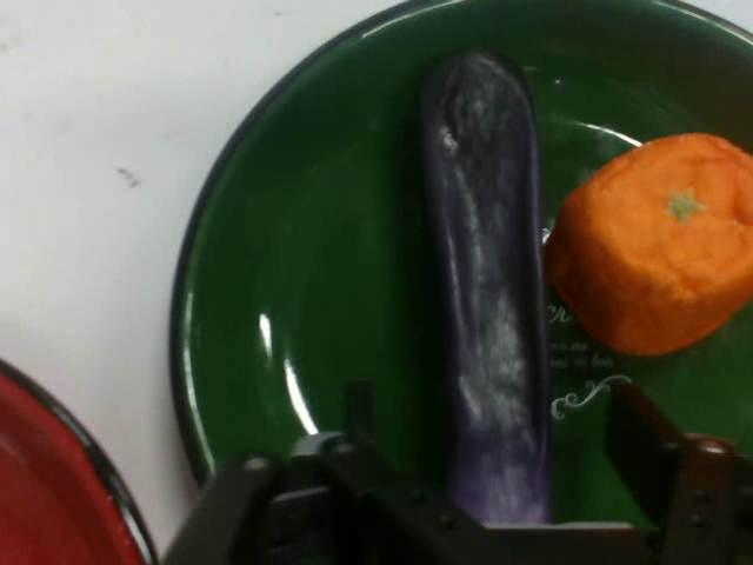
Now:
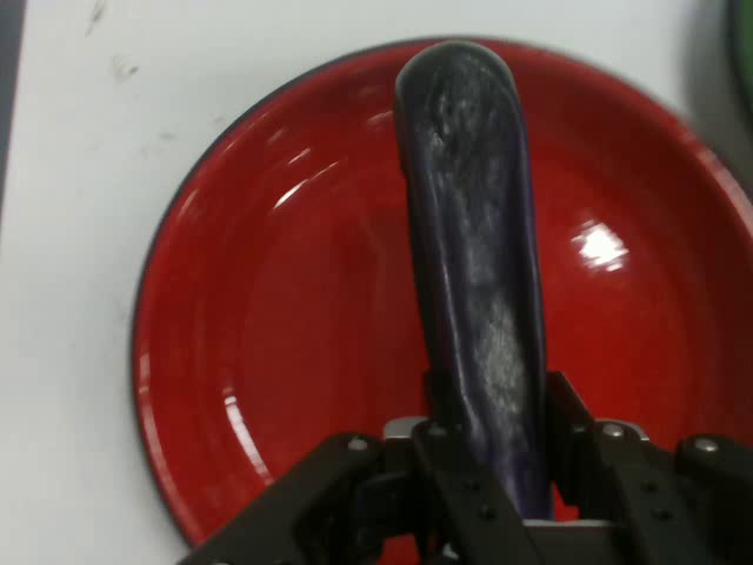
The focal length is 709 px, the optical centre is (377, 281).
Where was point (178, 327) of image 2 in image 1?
out of view
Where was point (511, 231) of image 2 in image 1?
moved
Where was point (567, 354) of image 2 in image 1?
out of view
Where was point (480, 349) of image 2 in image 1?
moved
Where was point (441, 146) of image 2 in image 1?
moved
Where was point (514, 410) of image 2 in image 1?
moved
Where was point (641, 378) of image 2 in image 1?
out of view
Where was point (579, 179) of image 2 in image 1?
[24, 503]
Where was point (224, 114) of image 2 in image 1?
out of view
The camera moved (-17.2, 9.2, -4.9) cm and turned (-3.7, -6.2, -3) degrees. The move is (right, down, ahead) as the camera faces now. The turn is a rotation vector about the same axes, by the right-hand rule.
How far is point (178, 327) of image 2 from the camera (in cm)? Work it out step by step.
In image 1: out of view, so can't triangulate
Depth by eye ≈ 29.2 cm
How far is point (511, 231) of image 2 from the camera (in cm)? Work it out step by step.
In image 1: it moved, so can't triangulate
Depth by eye ≈ 17.6 cm
